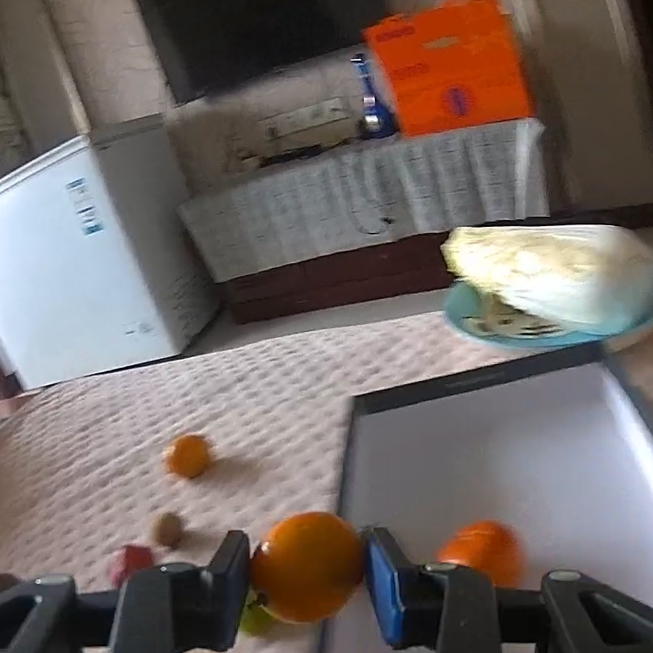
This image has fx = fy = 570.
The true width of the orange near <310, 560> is 0.030 m.
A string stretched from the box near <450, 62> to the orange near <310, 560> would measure 1.659 m.
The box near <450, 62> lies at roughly 1.377 m from the camera.
